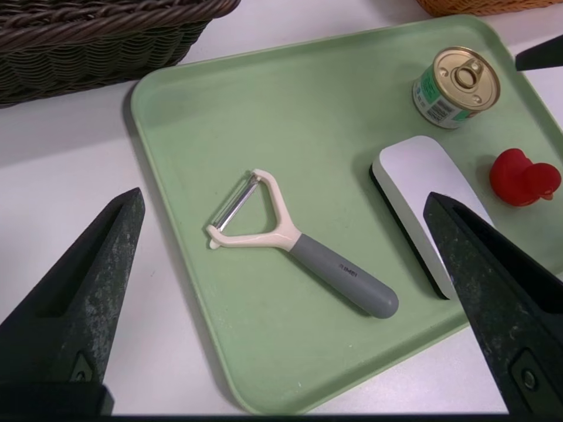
what is distance between pixel (105, 135) and the peeler located at (290, 240)
(in millimeters)
159 mm
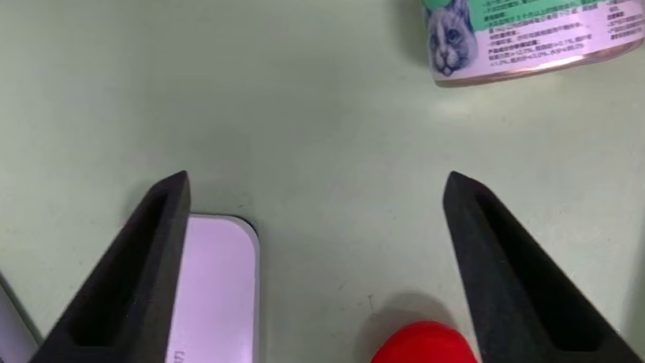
what is distance between pixel (558, 44) and the can located at (531, 13)
(in millimeters)
11 mm
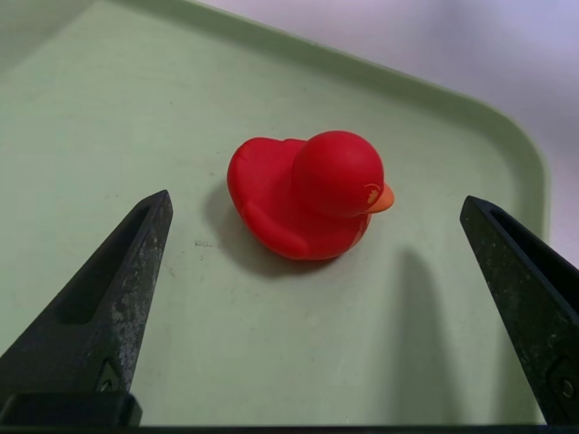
what is distance between the small red duck located at (310, 195) and pixel (491, 142)
(in millimeters)
109 mm
